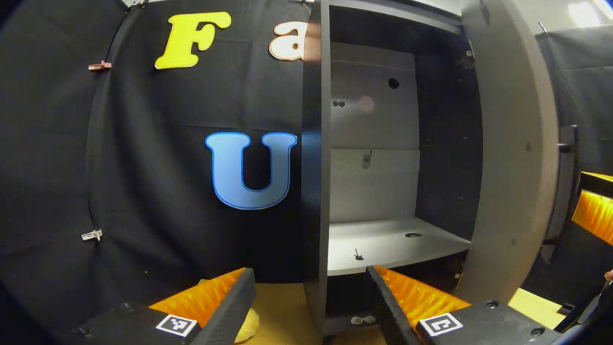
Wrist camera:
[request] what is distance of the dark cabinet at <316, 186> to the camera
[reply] 40 centimeters.
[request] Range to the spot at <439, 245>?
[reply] 47 centimeters.
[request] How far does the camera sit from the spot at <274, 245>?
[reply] 84 centimeters.
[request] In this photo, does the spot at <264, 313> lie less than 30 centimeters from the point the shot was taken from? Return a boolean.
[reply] False
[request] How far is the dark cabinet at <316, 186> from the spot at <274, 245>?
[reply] 55 centimeters.
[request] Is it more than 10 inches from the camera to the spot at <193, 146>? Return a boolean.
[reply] True
